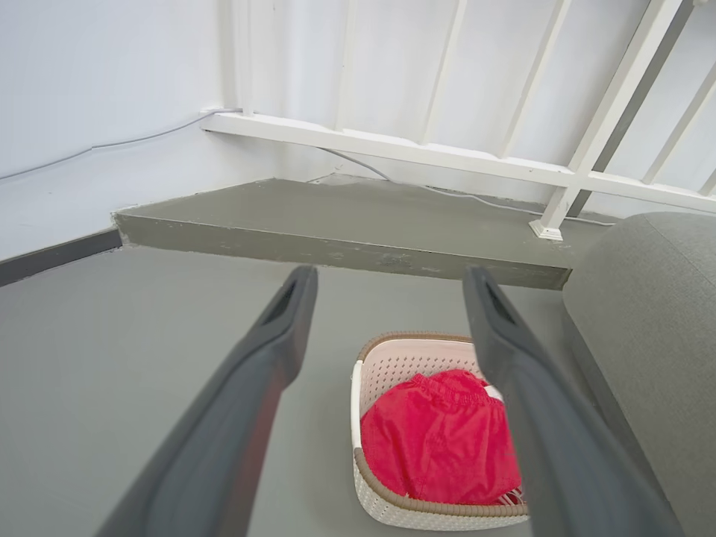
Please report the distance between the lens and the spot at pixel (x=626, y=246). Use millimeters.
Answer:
562 mm
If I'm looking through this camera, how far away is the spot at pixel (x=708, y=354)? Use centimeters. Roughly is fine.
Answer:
40 cm
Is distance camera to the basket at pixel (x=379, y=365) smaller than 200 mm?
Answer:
no
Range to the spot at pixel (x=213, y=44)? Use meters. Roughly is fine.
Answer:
0.68 m
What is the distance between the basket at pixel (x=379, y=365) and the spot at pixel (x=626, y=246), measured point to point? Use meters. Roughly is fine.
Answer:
0.44 m
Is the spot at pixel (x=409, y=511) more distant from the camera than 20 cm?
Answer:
yes
